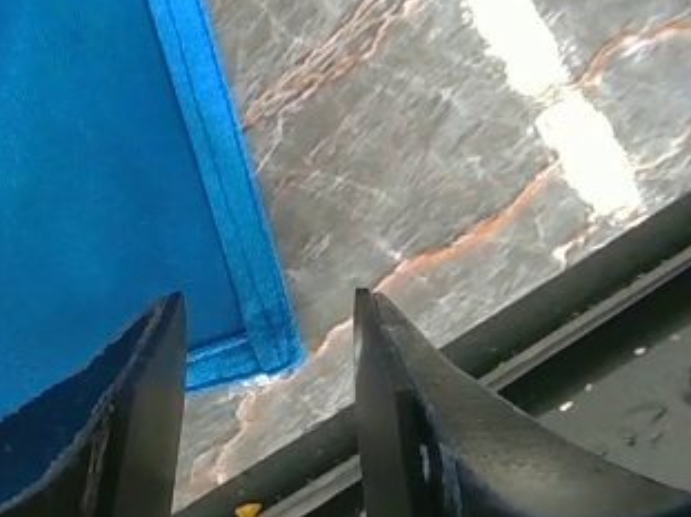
Depth reading at the spot at (192,9)? Answer in cm.
Answer:
14.2
What's the camera depth reading for the spot at (52,72)? Answer in cm.
Answer:
14.2
Give the depth of the spot at (89,189) relative to the camera. Answer in cm.
Answer:
15.1
Find the distance between the spot at (9,333) and the camera. Answer in cm.
Answer:
15.8
Is the camera more than 30 cm away from the spot at (465,5)? True or false?
Answer:
false
i need the depth for the spot at (138,92)
Answer in cm.
Answer:
14.6
